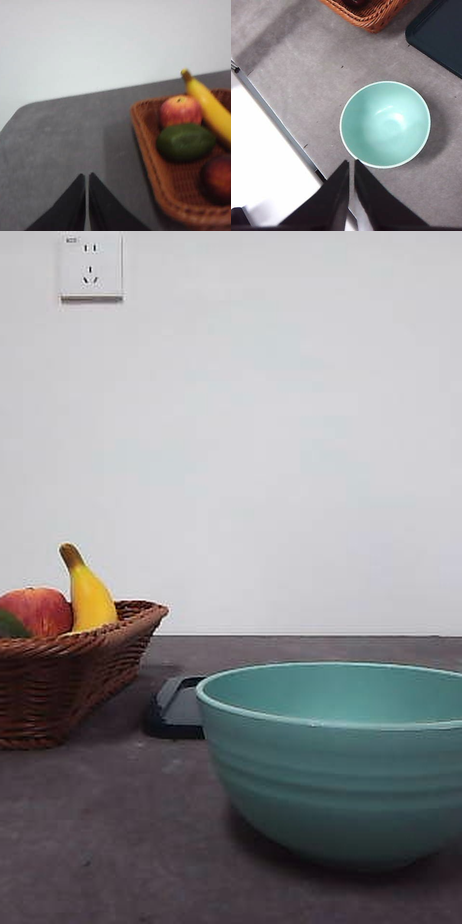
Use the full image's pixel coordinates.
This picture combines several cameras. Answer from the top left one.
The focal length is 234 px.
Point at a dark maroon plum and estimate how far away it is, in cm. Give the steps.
Pixel: (225, 178)
Endpoints: (224, 156), (224, 204)
Size in pixels = 204 − 156 = 48 px
Real size ≈ 5.3 cm
Depth = focal length × real size ÷ size in pixels = 234 × 5.3 ÷ 48 = 25.8 cm
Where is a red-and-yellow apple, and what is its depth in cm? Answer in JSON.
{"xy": [181, 110], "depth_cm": 37.6}
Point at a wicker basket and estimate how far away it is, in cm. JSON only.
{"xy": [161, 186], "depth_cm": 25.0}
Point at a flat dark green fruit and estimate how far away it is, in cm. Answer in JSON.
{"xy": [185, 143], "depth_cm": 33.1}
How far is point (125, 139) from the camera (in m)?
0.465
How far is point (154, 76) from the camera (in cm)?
72.4
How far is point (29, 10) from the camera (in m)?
0.649
